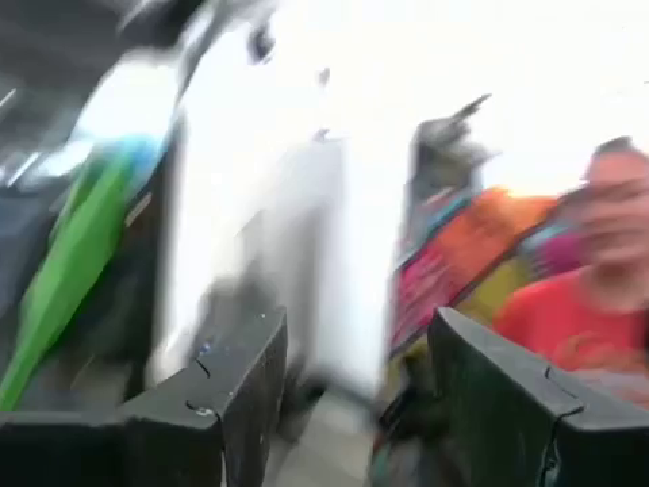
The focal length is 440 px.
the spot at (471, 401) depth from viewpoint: 83mm
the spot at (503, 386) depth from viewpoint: 71mm
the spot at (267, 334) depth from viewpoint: 87mm
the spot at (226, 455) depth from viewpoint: 53mm
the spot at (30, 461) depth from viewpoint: 35mm
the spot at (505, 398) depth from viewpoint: 71mm
